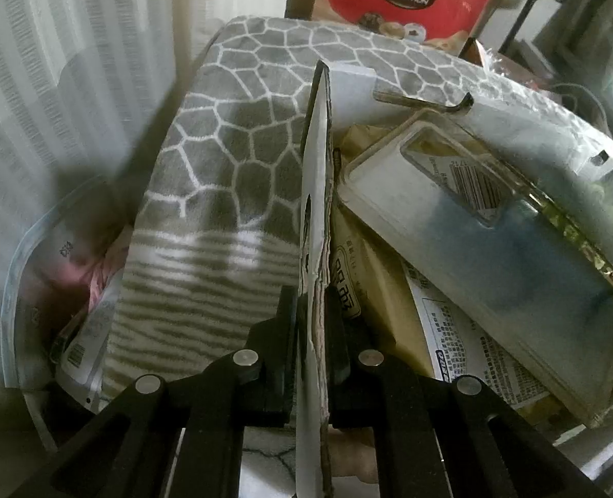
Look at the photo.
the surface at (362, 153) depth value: 119 millimetres
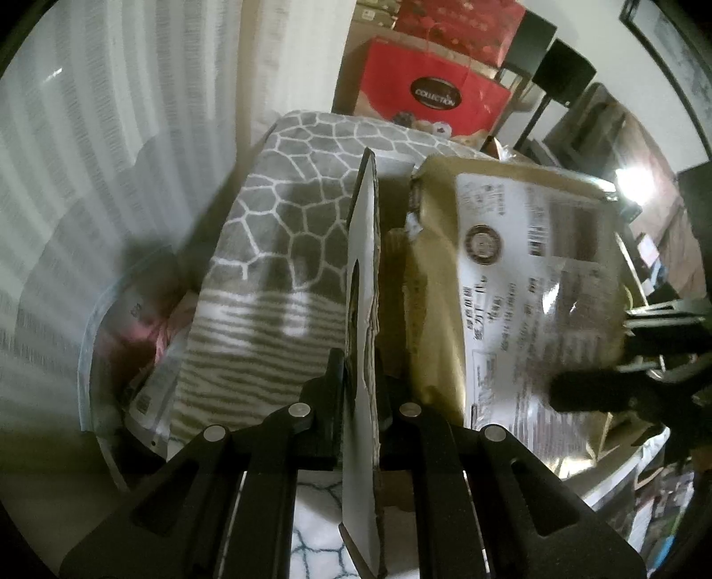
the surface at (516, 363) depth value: 89 millimetres
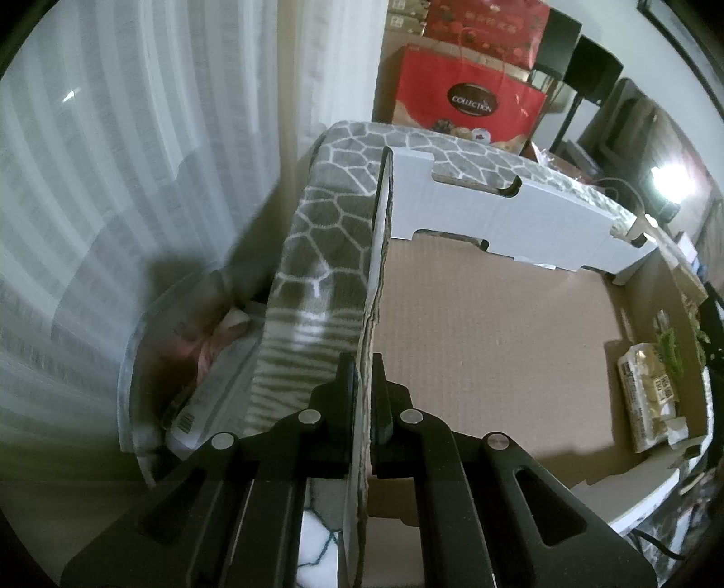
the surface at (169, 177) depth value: 213 millimetres
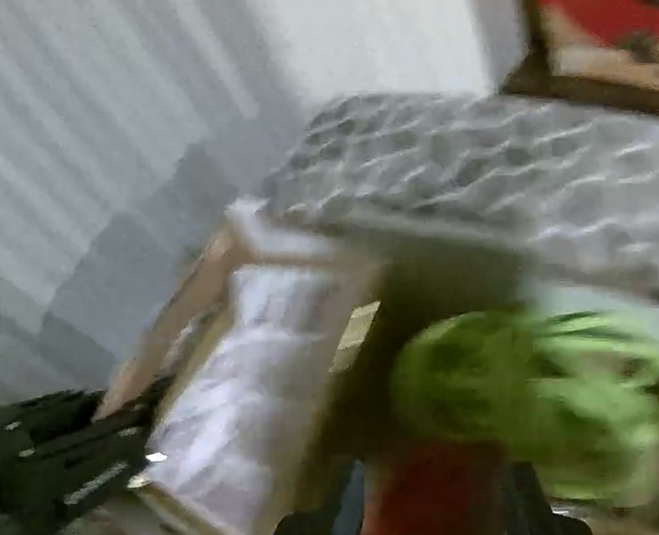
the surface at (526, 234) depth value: 261 millimetres
